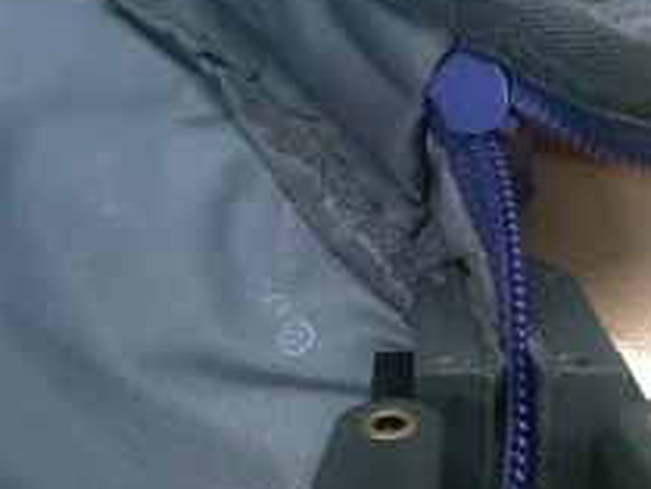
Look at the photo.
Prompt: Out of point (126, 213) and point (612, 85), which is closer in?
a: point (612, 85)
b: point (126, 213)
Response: a

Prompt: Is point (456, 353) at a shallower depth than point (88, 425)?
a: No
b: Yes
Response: b

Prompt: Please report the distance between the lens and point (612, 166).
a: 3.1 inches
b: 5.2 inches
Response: b

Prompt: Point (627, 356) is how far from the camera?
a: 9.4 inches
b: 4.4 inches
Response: b

